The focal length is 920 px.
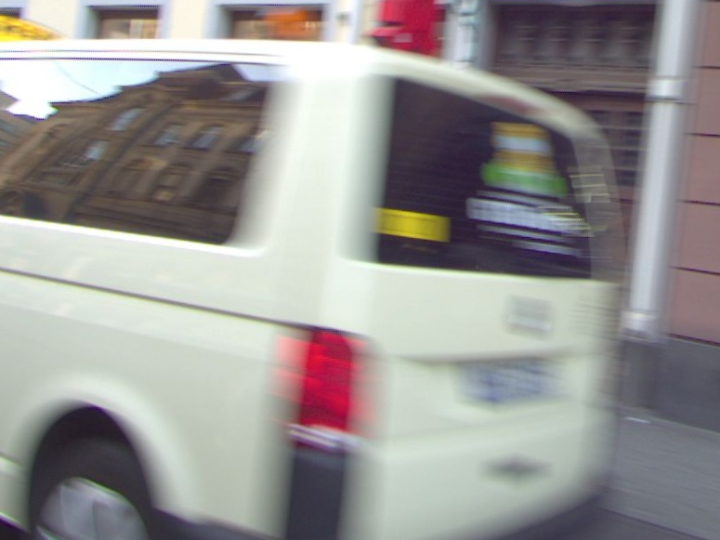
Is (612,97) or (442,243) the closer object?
(442,243)

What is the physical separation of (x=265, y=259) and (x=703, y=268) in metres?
4.62

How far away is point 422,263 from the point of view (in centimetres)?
265

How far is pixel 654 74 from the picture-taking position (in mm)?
7043

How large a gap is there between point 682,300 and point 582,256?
3.38 metres

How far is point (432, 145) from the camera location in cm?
272

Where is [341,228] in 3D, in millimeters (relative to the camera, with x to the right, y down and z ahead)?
(-43, -110, 2578)

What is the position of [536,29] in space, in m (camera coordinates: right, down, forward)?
(1.53, -2.03, 7.82)

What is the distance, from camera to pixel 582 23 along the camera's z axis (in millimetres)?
7605

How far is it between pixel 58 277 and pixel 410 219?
120 centimetres

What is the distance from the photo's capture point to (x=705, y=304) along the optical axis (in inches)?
250

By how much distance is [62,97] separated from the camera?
11.2 feet

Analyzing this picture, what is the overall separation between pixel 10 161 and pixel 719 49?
487 centimetres

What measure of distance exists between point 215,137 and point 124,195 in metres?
2.16

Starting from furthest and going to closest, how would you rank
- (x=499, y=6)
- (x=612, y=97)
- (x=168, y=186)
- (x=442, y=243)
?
(x=499, y=6)
(x=612, y=97)
(x=168, y=186)
(x=442, y=243)

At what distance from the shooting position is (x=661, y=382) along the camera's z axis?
22.0 feet

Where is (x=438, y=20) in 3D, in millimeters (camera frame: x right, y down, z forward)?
(648, -1975, 7514)

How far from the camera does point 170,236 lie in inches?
115

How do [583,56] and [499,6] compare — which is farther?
[499,6]

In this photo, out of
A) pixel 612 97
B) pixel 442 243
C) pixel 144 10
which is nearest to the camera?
pixel 442 243

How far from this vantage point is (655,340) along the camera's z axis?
6824 mm

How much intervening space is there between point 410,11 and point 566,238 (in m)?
4.28
